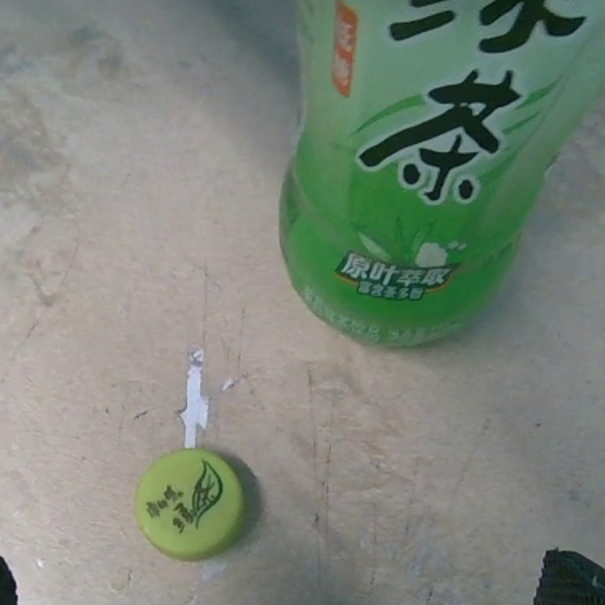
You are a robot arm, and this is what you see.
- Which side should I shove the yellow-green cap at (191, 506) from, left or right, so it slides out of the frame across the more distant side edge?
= left
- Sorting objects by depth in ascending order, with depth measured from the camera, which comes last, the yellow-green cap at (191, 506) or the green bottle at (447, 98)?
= the yellow-green cap
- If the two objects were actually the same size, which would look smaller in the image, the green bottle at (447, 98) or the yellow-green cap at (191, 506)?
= the yellow-green cap
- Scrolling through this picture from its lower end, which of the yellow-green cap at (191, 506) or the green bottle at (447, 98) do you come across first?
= the yellow-green cap
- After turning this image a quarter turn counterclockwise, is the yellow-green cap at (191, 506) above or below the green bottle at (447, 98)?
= below
